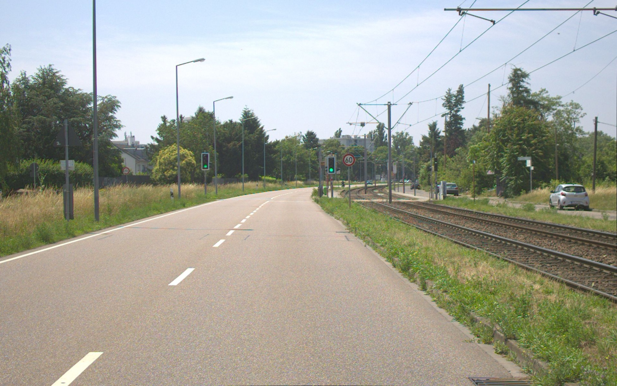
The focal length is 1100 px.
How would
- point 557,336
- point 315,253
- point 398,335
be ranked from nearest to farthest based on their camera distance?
1. point 557,336
2. point 398,335
3. point 315,253

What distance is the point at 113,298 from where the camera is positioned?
14130mm

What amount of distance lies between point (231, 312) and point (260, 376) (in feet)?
14.0

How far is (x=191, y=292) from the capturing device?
14866mm

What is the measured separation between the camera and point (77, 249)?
24.2 metres

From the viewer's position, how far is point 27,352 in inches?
382

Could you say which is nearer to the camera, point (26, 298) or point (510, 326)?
point (510, 326)

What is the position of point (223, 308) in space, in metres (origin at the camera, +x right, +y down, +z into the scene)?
(-0.99, 1.41, 13.11)

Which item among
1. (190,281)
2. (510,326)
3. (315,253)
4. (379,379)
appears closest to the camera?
(379,379)

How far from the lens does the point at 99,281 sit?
651 inches

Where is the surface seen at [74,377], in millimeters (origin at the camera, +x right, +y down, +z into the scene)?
(-1796, 1447, 8535)

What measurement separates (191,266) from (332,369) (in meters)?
10.7

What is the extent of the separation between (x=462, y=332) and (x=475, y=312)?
1.87 feet

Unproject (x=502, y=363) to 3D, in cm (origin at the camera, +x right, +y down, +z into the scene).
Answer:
(166, 146, 933)

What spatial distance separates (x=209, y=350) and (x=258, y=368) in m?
1.08

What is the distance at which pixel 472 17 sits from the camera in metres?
27.1

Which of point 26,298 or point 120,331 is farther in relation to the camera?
point 26,298

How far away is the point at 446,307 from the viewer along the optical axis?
43.8ft

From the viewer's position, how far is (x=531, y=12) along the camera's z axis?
2723 centimetres

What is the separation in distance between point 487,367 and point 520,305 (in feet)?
10.3

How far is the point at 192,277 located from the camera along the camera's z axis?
17244 millimetres

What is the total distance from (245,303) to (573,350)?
552 centimetres

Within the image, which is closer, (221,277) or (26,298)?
(26,298)
